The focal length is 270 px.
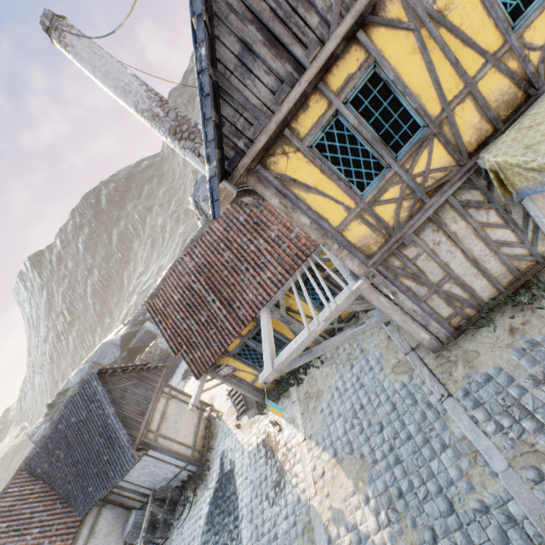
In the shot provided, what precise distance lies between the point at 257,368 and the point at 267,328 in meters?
3.35

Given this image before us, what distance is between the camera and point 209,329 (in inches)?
374

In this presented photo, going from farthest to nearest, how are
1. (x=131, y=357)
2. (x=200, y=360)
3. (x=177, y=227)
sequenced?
(x=177, y=227) > (x=131, y=357) > (x=200, y=360)

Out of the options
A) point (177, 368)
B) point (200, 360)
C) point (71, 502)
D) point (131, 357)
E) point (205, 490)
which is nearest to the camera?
point (200, 360)

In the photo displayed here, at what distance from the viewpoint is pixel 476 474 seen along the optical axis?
463 centimetres

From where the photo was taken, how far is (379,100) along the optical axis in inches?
164

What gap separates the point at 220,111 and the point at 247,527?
34.3 ft

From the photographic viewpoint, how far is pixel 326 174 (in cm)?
454

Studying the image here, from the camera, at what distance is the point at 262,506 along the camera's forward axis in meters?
7.89

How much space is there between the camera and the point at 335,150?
439 cm

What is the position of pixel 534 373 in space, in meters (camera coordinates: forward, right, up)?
(4.79, 4.61, -1.77)

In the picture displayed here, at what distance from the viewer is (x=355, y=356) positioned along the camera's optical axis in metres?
8.37

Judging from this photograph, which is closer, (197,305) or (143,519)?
(197,305)

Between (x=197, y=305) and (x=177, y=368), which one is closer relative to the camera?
(x=197, y=305)

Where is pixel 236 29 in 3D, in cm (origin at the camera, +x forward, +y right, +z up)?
(346, -46, 308)

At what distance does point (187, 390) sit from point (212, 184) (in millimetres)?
18735

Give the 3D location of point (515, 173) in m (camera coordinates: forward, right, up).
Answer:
(4.01, 3.58, 1.46)

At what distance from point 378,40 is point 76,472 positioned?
1679 cm

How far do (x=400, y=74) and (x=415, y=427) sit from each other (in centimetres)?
661

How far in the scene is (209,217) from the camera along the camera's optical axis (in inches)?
382

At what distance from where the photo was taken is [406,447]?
18.9 ft

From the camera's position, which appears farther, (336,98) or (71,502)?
(71,502)

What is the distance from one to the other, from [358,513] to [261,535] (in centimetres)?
334
